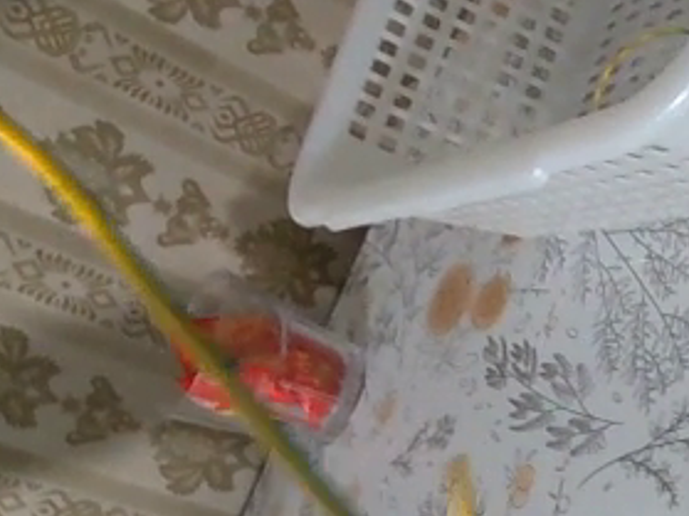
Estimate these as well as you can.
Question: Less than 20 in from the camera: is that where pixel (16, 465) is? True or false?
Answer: false

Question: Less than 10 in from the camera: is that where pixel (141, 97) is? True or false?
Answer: false

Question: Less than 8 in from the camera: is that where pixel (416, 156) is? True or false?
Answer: false

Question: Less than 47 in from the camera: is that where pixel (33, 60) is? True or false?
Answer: true

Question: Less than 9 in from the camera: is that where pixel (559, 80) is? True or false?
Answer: false

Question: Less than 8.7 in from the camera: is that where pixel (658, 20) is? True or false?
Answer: false

